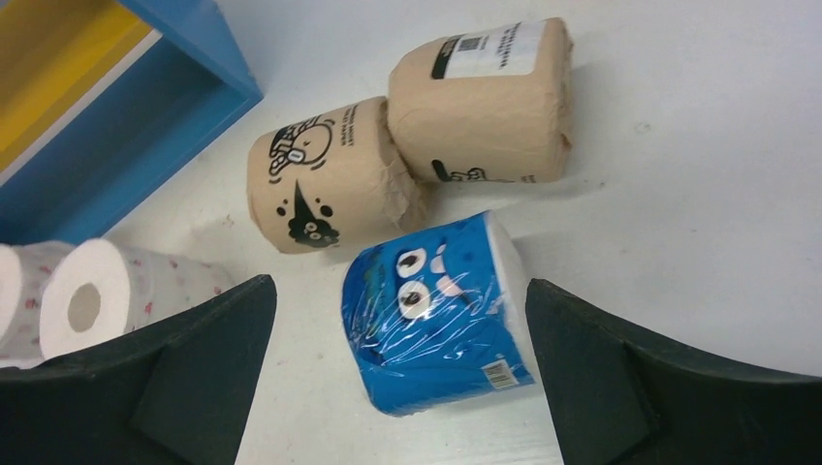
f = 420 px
From this camera angle, which side of the sticker label at (494, 52) should you search to find the white roll at (118, 288): right or left? -> left
After rotating the image 180 degrees, is the sticker label at (494, 52) on the right or left of the white roll at (118, 288)? -> left
